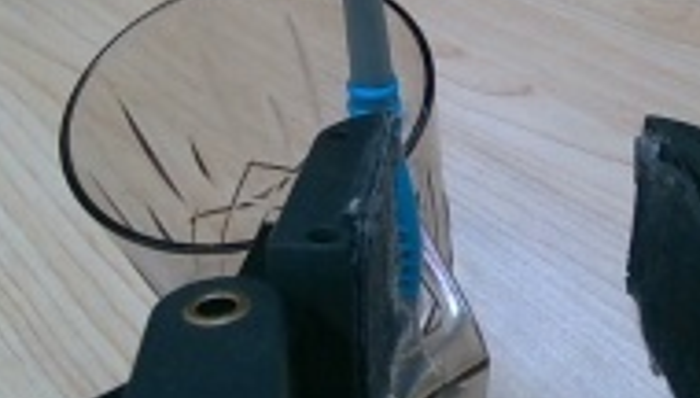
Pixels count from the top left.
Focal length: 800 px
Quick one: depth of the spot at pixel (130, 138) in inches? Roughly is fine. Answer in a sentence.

From where the picture was taken, the spot at pixel (130, 138) is about 8 in away.

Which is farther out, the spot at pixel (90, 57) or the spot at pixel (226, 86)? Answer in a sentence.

For the spot at pixel (90, 57) versus the spot at pixel (226, 86), the deeper object is the spot at pixel (90, 57).

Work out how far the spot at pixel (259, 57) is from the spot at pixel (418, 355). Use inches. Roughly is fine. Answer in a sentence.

As the crow flies, the spot at pixel (259, 57) to the spot at pixel (418, 355) is 4 in.

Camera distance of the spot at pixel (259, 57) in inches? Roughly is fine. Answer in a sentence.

The estimated depth of the spot at pixel (259, 57) from the camera is 8 in.

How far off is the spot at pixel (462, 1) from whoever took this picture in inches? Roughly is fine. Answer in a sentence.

From the lens, the spot at pixel (462, 1) is about 13 in away.

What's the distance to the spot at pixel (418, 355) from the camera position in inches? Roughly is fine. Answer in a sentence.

In camera coordinates, the spot at pixel (418, 355) has a depth of 6 in.

